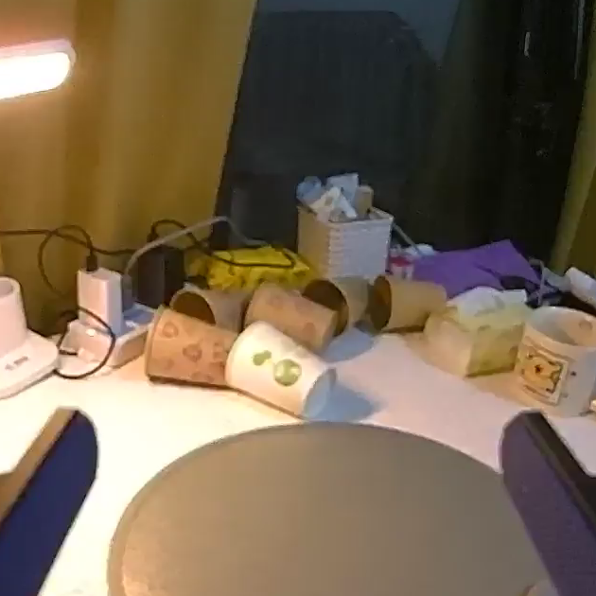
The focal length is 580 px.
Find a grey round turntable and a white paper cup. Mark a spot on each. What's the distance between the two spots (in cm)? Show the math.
Grey round turntable: pixel (322, 587), depth ≈ 32.5 cm
White paper cup: pixel (269, 364), depth ≈ 50.8 cm
Offset across the image ≈ 12.1 cm
Depth offset = 50.8 − 32.5 = 18.3 cm
Distance = √(offset across the image² + depth offset²) = √(12.1² + 18.3²) = 21.9 cm
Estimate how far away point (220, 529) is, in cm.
36.7
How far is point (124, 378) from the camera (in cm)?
54.7
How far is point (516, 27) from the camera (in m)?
1.18
